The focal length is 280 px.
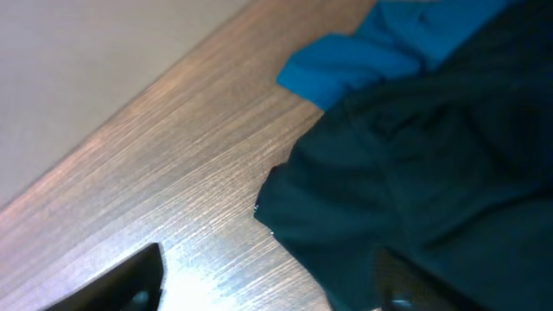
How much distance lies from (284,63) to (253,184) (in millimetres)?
128

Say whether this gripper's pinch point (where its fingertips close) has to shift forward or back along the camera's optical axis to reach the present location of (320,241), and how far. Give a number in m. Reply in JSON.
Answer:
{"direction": "forward", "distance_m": 0.152}

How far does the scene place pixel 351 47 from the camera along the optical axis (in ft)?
0.86

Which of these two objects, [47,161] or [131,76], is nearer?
[131,76]

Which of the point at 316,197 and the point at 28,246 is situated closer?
the point at 316,197

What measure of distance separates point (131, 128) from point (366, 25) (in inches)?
10.80

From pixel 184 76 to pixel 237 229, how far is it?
0.582ft

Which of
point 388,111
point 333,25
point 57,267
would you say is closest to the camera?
point 388,111

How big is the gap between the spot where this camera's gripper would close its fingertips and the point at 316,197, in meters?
0.16

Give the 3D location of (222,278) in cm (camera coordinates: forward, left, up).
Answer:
(27.0, 5.0, -12.0)

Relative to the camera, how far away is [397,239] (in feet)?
0.77

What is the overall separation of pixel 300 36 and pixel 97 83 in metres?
0.21

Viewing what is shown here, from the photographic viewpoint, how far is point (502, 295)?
0.21 meters

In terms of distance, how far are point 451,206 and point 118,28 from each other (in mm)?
318

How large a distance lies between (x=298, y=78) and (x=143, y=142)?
185 mm

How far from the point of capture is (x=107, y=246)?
303mm

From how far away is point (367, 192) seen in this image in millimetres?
242

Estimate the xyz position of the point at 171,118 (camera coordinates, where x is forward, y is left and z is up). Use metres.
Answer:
(0.309, 0.113, 0.040)

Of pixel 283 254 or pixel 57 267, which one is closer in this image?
pixel 283 254

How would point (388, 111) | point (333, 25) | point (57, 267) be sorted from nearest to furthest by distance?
point (388, 111) < point (333, 25) < point (57, 267)

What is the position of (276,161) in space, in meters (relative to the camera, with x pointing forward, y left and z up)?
(0.276, -0.002, -0.006)

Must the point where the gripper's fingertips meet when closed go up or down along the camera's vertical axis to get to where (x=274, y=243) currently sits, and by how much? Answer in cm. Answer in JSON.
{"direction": "down", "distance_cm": 4.9}

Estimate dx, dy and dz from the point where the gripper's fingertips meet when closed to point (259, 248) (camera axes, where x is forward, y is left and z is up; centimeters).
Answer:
(17.2, 1.3, -5.4)

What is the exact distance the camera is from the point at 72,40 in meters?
0.23

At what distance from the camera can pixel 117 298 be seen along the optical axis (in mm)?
65

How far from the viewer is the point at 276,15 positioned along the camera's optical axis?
0.985 ft

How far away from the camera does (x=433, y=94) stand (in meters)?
0.23
